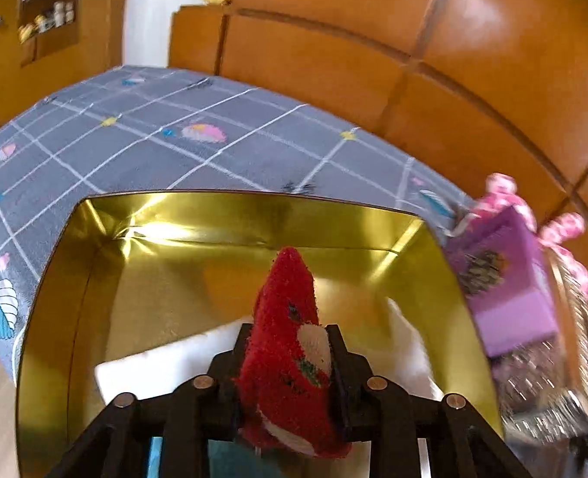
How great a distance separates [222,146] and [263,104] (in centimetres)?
16.6

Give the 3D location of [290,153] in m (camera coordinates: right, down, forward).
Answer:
(-0.005, -0.108, 0.324)

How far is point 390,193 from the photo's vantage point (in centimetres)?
32.0

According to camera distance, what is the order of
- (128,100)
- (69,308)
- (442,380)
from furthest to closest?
(128,100) → (442,380) → (69,308)

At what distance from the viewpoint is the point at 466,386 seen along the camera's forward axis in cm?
14.1

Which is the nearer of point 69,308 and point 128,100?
point 69,308

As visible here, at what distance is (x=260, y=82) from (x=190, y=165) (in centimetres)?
34.7

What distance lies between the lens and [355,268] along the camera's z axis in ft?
0.74

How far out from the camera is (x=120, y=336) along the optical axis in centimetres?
14.3

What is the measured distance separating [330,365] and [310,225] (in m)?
0.13

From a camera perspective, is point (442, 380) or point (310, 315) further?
point (442, 380)

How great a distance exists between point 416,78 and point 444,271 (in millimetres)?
362

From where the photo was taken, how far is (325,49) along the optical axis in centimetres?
39.8

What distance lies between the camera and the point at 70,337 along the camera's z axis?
0.12 meters

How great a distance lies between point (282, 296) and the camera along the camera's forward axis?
106mm

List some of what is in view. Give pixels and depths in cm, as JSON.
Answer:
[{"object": "fuzzy red sock", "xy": [286, 349], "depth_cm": 8.7}, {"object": "gold box", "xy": [73, 288], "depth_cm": 13.6}]

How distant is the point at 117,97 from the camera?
0.37 meters

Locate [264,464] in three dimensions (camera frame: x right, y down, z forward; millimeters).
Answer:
(-13, 101, 88)
